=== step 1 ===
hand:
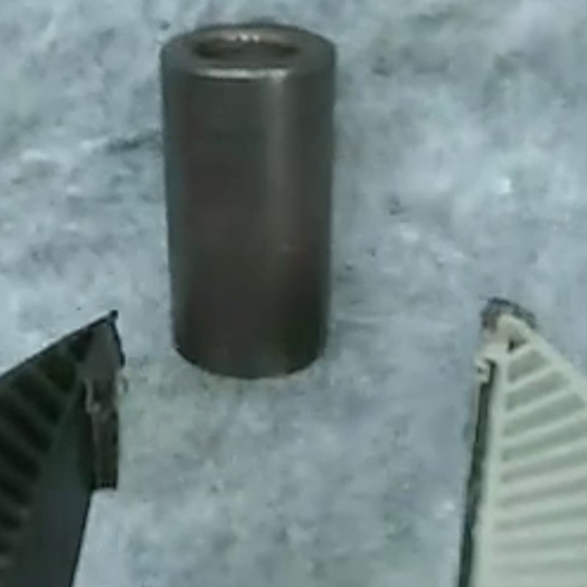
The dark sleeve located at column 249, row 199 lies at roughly 0.107 meters from the camera.
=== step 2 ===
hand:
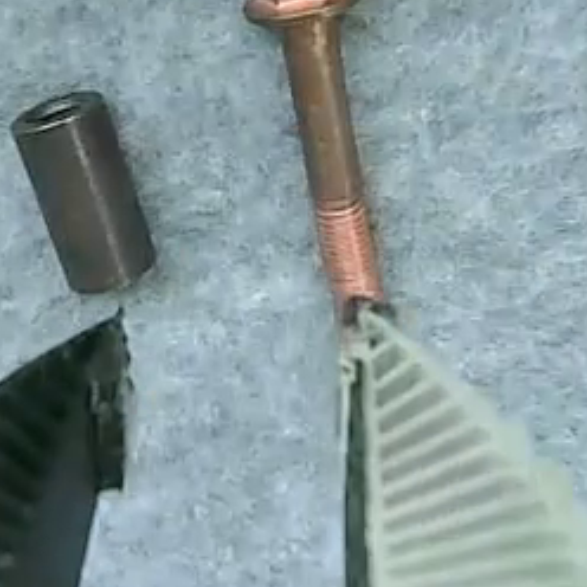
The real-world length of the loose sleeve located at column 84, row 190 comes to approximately 0.037 meters.
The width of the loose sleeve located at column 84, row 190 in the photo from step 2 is 0.017 meters.
